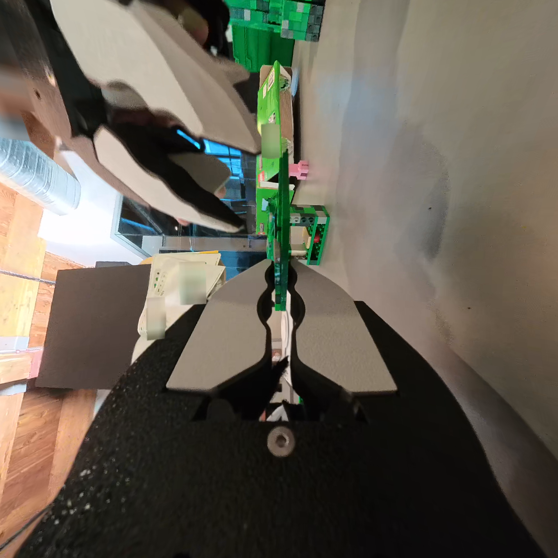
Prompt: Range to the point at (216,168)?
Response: approximately 15.4 centimetres

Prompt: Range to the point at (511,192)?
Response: approximately 7.4 centimetres

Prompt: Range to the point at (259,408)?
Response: approximately 22.5 centimetres

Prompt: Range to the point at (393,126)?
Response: approximately 13.7 centimetres

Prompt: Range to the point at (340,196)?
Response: approximately 22.2 centimetres

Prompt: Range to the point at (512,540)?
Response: approximately 4.1 centimetres

